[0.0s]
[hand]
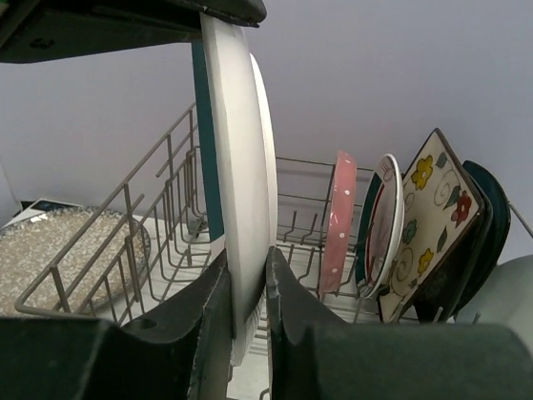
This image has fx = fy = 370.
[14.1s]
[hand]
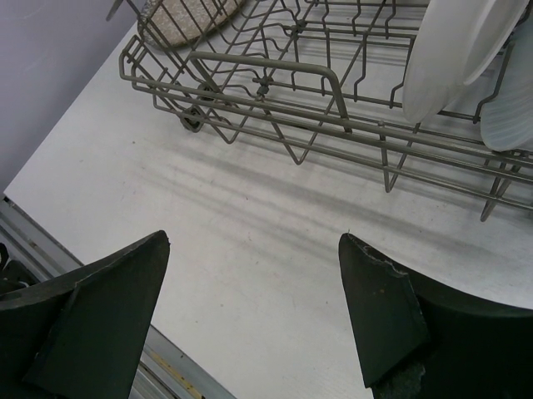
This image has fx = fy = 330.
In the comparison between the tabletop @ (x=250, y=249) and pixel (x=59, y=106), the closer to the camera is the tabletop @ (x=250, y=249).
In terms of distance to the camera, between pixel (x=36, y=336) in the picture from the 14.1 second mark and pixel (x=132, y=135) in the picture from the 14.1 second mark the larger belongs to pixel (x=132, y=135) in the picture from the 14.1 second mark.
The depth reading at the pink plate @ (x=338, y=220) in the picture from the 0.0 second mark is 0.418 m.
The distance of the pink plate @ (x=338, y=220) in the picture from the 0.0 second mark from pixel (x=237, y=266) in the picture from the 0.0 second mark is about 0.314 m.
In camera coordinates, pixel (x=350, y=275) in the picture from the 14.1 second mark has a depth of 0.132 m.
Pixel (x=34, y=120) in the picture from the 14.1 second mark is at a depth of 0.685 m.
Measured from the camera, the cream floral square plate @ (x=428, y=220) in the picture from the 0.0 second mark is 0.470 m away.
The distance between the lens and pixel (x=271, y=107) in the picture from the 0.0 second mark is 0.574 m.
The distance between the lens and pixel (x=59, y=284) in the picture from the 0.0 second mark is 0.262 m.
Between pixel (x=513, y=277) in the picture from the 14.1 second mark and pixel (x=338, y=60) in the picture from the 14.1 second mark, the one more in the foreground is pixel (x=513, y=277) in the picture from the 14.1 second mark.
